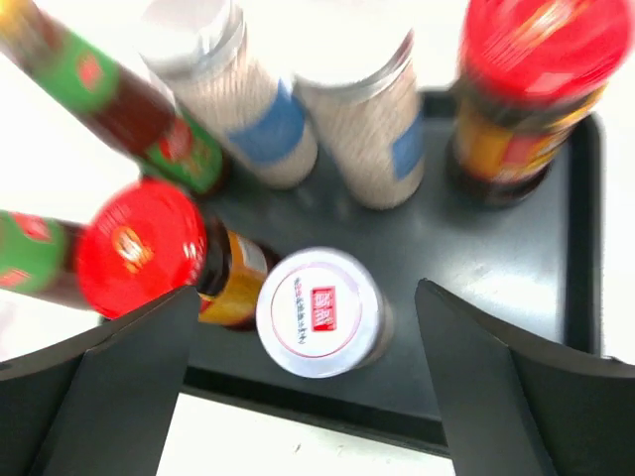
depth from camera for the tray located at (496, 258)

approx. 26cm

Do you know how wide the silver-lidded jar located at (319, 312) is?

approx. 6cm

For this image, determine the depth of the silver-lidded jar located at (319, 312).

approx. 19cm

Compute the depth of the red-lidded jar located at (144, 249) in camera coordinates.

approx. 18cm

